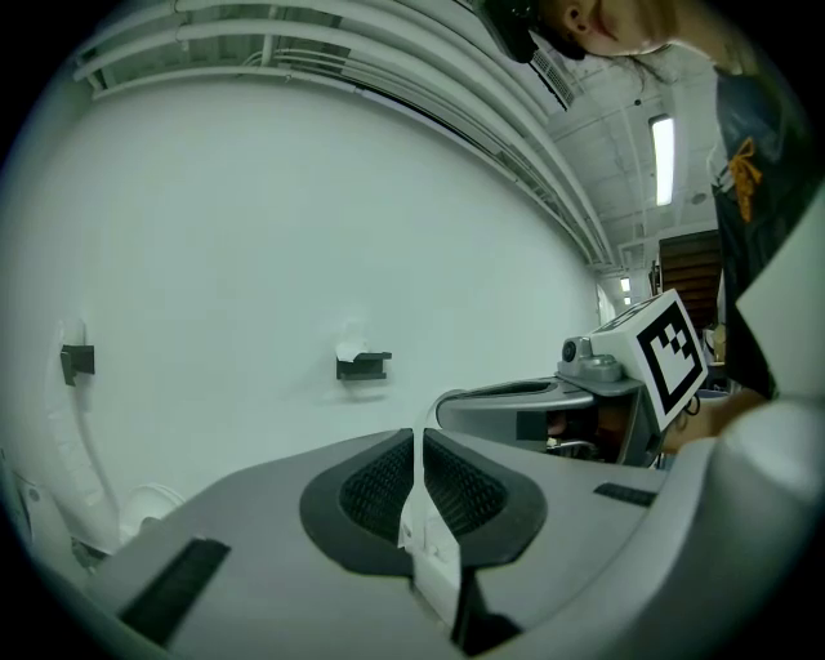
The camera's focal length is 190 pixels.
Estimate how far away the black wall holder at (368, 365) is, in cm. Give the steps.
Actual span ≈ 17.3 cm
Edges: (336, 368), (382, 366)
Apparent span = √((382 − 336)² + (368 − 366)²) = 46 px
Distance from the camera = focal length × actual span ÷ apparent span = 190 × 17.3 ÷ 46 = 71.5 cm
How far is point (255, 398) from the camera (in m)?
0.508
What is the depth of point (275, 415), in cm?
53.4
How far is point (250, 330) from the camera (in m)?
0.517
